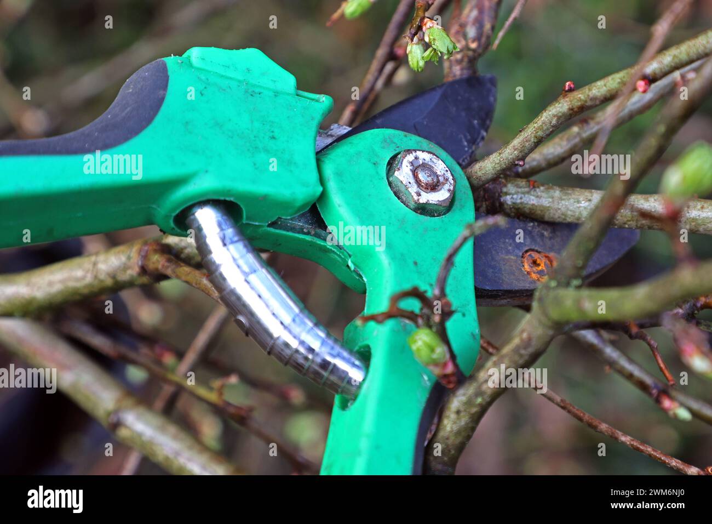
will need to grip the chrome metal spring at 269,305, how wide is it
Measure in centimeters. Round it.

1 cm

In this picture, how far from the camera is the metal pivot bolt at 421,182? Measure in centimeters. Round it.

18 cm

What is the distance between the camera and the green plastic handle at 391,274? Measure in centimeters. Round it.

17 cm

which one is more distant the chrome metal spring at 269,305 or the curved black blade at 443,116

the curved black blade

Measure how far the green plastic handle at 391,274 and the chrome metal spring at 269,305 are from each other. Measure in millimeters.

20 mm

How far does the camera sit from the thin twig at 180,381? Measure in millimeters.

230 mm

